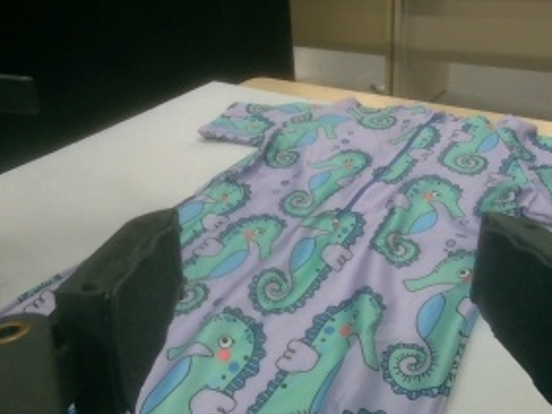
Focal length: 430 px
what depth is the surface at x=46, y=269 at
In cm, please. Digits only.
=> 35.1
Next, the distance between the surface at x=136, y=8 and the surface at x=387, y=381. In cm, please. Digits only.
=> 86.6
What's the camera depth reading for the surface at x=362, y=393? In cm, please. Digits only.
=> 21.2
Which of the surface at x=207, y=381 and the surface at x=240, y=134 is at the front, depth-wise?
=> surface at x=207, y=381
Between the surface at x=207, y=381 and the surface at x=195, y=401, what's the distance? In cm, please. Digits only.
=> 1.3
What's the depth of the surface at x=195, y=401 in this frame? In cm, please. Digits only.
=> 22.9
